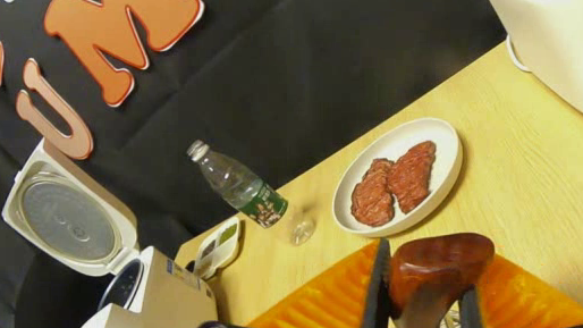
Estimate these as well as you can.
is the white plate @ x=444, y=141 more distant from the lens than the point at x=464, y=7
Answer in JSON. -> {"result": false}
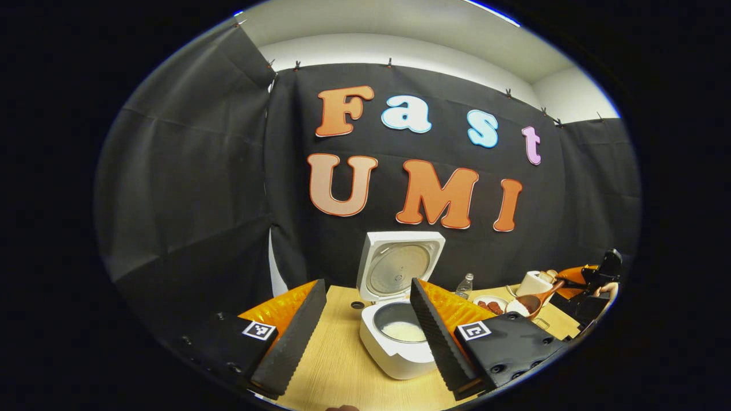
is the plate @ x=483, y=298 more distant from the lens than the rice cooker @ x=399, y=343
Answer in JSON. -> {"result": true}
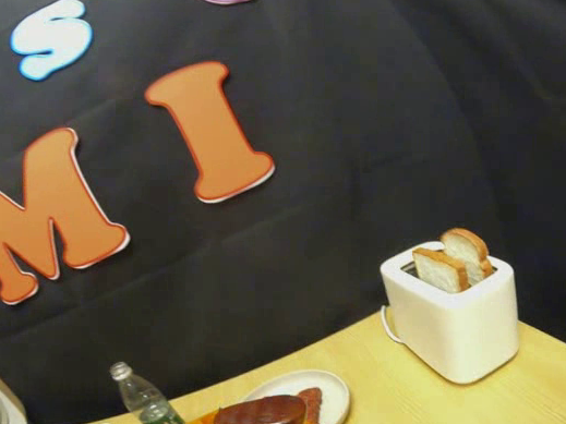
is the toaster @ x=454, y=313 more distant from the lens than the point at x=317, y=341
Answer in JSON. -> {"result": false}
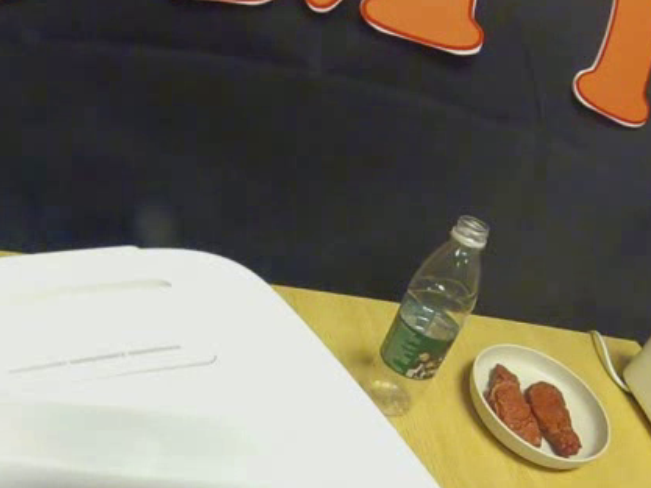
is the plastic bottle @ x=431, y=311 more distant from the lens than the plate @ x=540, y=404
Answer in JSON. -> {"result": false}
